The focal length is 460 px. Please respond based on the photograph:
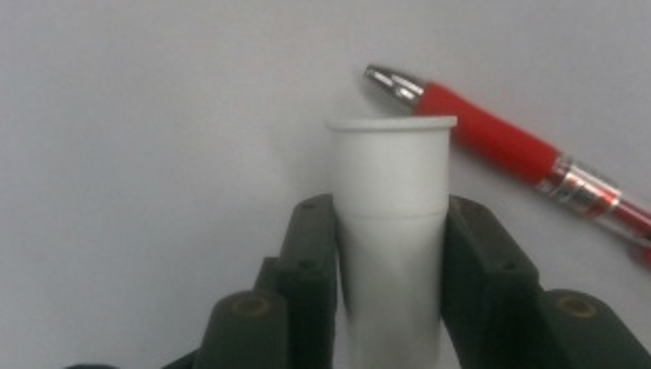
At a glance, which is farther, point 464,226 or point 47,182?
point 47,182

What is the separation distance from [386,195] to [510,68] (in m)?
0.077

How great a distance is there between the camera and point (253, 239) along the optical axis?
0.128 metres

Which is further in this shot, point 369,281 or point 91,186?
point 91,186

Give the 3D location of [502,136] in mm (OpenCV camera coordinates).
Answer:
(47, -13, 120)

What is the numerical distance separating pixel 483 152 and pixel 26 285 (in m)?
0.129

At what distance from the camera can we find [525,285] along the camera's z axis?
0.068 m

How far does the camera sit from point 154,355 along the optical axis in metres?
0.125

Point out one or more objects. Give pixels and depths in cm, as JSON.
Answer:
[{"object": "white tube", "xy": [392, 254], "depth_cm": 8.2}]

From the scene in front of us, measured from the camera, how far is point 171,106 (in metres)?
0.132

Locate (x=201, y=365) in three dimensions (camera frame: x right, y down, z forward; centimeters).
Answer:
(-1.5, 2.2, 5.6)

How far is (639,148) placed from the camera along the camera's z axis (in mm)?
129

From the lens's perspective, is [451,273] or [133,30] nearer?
[451,273]

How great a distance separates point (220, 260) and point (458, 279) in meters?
0.071

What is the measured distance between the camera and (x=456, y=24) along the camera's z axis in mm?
133

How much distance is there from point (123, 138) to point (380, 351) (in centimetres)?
9.2

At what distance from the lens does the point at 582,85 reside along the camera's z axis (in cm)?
13.1

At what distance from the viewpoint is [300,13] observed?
134 mm
